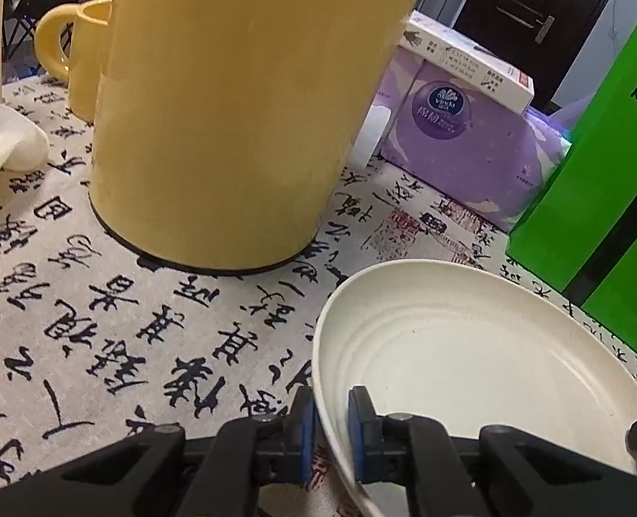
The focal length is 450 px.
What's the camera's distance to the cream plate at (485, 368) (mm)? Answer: 211 mm
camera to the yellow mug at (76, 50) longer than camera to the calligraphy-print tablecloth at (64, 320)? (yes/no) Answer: Yes
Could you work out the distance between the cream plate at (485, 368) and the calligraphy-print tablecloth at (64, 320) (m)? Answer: 0.200 m
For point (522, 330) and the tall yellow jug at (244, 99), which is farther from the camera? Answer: Point (522, 330)
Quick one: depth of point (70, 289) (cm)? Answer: 18.2 cm
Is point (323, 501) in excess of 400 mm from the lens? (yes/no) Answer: No
